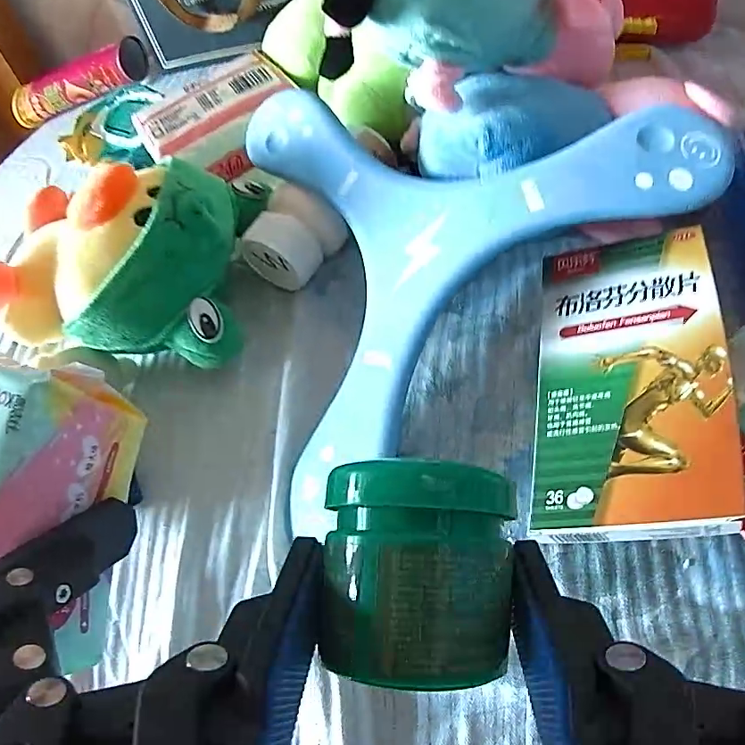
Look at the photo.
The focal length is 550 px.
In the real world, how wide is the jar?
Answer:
0.037 m
